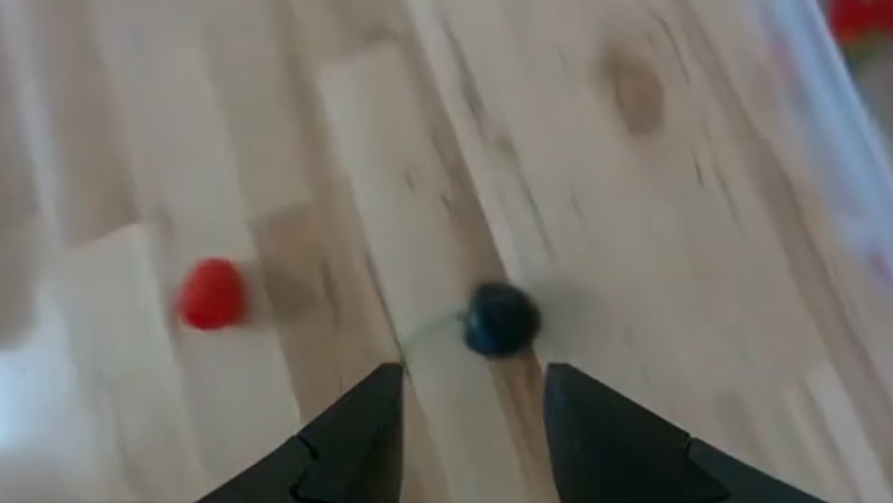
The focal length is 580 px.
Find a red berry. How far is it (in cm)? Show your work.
Location: (212, 295)
Edges: (209, 260), (213, 329)
Size in pixels = √((213 - 209)² + (329 - 260)²) = 69 px
True size ≈ 2.6 cm
Depth = focal length · true size / size in pixels = 580 · 2.6 / 69 = 21.9 cm
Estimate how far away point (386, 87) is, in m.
0.22
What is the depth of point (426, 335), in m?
0.21
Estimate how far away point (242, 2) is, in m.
0.24
